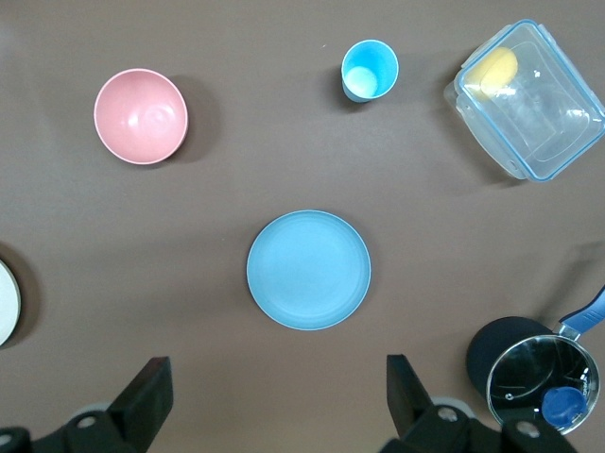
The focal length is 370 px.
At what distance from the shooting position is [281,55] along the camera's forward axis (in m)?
0.560

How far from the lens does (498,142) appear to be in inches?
20.41

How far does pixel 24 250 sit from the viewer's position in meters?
0.604

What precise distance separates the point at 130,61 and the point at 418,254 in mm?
550

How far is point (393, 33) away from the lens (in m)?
0.556

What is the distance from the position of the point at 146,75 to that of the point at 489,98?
1.628ft

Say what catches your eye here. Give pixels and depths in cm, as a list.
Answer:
- blue plate [310, 269]: 60.5 cm

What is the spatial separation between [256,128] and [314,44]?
0.155 metres

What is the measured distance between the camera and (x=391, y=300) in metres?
0.617

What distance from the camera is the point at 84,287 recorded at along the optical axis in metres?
0.614

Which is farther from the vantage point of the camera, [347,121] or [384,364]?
[384,364]

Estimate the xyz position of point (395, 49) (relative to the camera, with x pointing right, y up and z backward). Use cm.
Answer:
(14.0, 27.5, -55.9)

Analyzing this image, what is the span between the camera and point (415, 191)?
23.28 inches

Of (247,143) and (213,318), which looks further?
(213,318)

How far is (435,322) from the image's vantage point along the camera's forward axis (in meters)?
0.623

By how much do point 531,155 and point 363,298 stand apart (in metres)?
0.339

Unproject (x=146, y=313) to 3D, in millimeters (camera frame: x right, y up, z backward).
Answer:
(-269, -146, -620)
